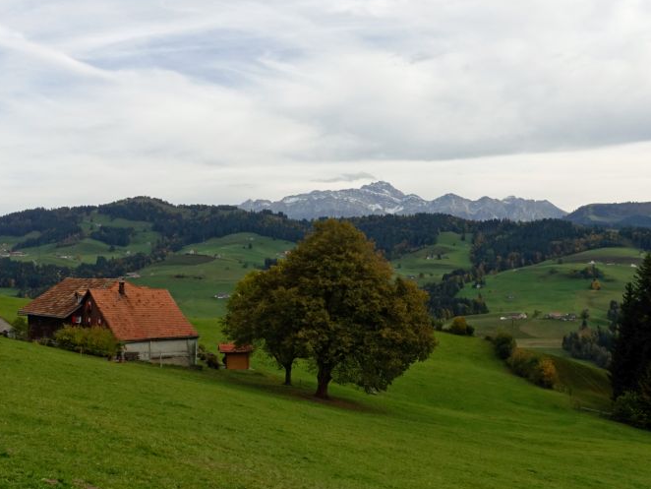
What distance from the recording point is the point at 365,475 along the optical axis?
2884 cm

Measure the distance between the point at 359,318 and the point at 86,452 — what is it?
32.7 metres

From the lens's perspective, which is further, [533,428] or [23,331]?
[23,331]

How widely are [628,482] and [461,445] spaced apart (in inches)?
428

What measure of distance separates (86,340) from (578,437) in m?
46.3

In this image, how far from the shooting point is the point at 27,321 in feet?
263

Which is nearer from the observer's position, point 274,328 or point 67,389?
point 67,389

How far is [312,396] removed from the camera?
57324mm

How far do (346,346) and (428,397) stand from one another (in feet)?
87.7

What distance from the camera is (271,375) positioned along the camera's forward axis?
7178 centimetres

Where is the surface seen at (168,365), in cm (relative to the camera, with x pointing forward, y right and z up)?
(6682, -1612, -1262)

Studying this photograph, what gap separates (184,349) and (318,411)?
30.1 m

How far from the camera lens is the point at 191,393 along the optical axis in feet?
141

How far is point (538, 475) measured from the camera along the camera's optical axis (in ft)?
115

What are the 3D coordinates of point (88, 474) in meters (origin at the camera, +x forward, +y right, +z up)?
(20.88, -7.58, -7.45)

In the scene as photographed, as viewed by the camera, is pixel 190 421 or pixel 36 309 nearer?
pixel 190 421

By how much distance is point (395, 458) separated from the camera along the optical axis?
112ft

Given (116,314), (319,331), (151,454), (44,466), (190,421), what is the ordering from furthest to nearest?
(116,314) → (319,331) → (190,421) → (151,454) → (44,466)

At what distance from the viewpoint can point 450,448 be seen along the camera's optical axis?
1594 inches

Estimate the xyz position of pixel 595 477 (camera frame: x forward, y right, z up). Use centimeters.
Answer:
(3633, 1610, -1394)

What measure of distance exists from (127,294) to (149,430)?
151ft

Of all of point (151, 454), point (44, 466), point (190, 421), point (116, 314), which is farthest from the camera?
point (116, 314)

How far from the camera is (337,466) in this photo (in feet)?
97.6
